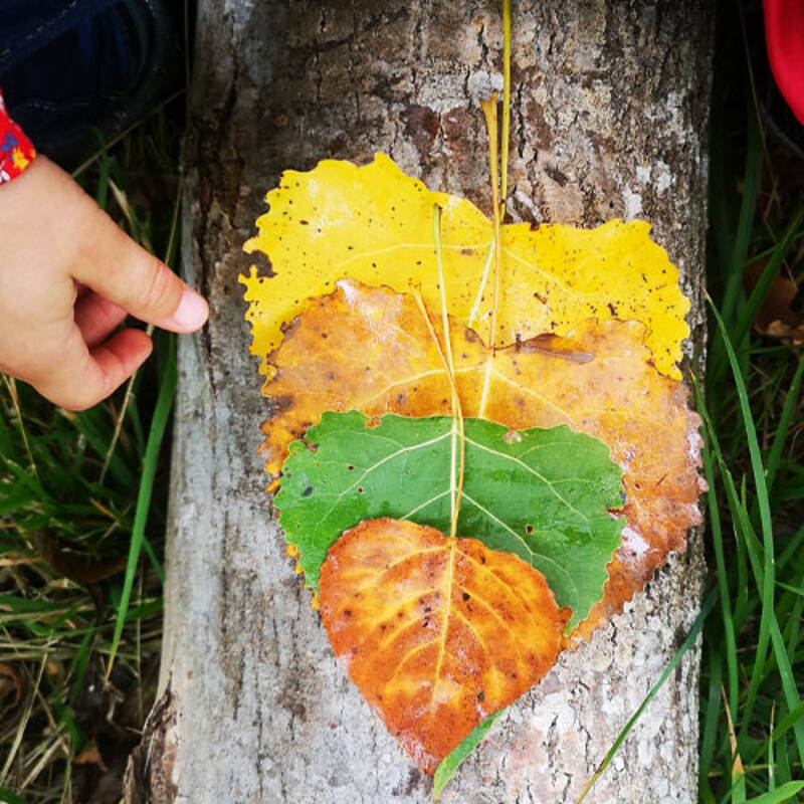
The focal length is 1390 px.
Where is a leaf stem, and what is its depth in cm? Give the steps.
Position in the image: (452, 385)
Edges: (434, 204), (455, 533)
Span in the image = sqrt((455 - 434)**2 + (533 - 204)**2) = 330 px
True span ~ 8.9 cm
Distance = focal length * true span / span in the image = 1390 * 8.9 / 330 = 37.5 cm
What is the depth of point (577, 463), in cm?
37.6
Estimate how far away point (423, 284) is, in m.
0.392
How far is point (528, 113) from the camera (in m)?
0.409
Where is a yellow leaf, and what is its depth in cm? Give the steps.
Position in the image: (403, 259)
Edges: (252, 238), (686, 302)
Span in the image = sqrt((686 - 252)**2 + (302 - 238)**2) = 439 px
True span ~ 12.5 cm
Distance = focal length * true span / span in the image = 1390 * 12.5 / 439 = 39.6 cm
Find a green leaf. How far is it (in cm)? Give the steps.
Position in the image: (495, 498)
Edges: (284, 468), (622, 523)
Span in the image = sqrt((622 - 284)**2 + (523 - 468)**2) = 342 px
True span ~ 9.2 cm
Distance = focal length * true span / span in the image = 1390 * 9.2 / 342 = 37.4 cm
